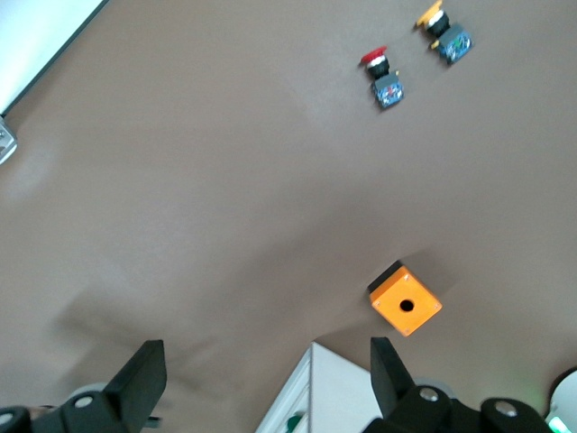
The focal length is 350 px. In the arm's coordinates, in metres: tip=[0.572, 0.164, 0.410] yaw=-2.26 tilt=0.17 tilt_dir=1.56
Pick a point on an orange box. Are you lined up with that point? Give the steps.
Orange box: at (399, 297)
Spot straight below the gripper: (315, 198)
Gap right in the image ≈ 0.130 m
Gap up in the image ≈ -0.138 m
Image right, in the arm's axes = (cos(yaw), sin(yaw)) = (cos(-2.26), sin(-2.26)) = (-0.636, -0.772)
Image up, in the arm's axes = (-sin(yaw), cos(yaw)) = (0.772, -0.636)
Move = gap right · image right + gap up · image up = 0.130 · (-0.636, -0.772) + (-0.138) · (0.772, -0.636) = (-0.189, -0.013) m
Target = tip + move = (0.572, 0.164) + (-0.189, -0.013) = (0.383, 0.151) m
Distance to move = √((-0.189)² + (-0.013)²) = 0.189 m
Lined up (within 0.02 m)? 0.189 ≥ 0.02, so no
